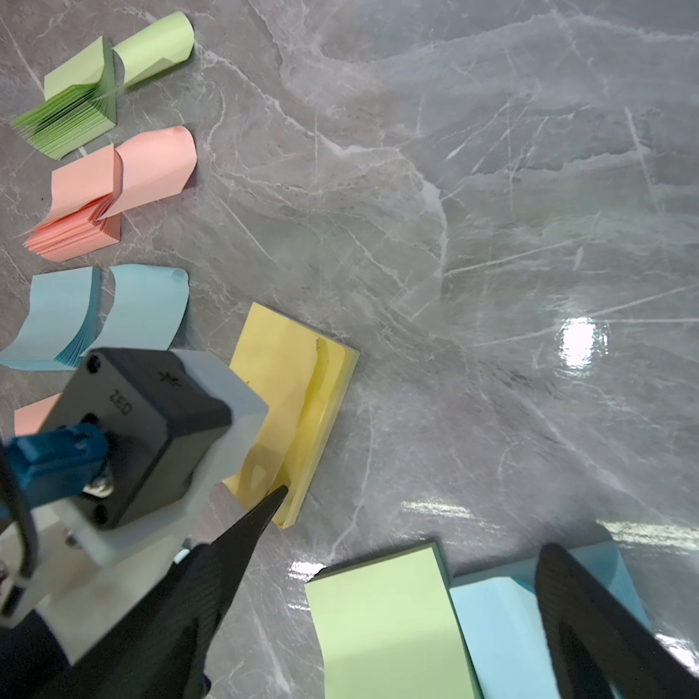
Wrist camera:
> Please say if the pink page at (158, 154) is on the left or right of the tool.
left
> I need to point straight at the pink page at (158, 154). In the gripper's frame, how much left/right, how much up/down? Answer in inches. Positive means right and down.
[-6.6, -2.9]
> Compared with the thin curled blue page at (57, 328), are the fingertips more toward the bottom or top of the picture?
bottom
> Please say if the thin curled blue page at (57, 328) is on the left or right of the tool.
left
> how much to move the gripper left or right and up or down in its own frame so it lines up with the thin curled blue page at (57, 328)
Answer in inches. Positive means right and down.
[-10.0, 1.7]
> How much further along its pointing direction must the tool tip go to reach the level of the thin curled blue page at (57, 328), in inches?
8.5
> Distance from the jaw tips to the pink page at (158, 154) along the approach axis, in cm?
26.0
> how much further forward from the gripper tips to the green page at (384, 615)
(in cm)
5.8
